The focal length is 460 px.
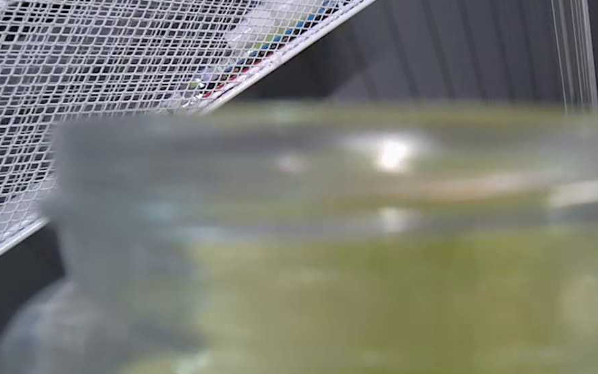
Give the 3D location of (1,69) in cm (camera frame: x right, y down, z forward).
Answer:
(-18.5, -6.6, 37.0)

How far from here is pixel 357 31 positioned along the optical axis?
522 millimetres

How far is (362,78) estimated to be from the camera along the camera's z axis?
533 mm

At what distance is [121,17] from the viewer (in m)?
0.39

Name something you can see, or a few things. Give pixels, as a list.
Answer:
- open clear jar (427, 305)

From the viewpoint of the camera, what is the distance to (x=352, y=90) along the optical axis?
0.53m

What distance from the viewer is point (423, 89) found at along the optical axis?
1.892 feet

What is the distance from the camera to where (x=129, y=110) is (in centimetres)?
39.9

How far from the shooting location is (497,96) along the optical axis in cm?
64.4

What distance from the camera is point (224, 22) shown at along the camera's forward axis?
40.2 centimetres

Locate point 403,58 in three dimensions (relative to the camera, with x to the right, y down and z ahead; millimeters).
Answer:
(126, -140, 555)
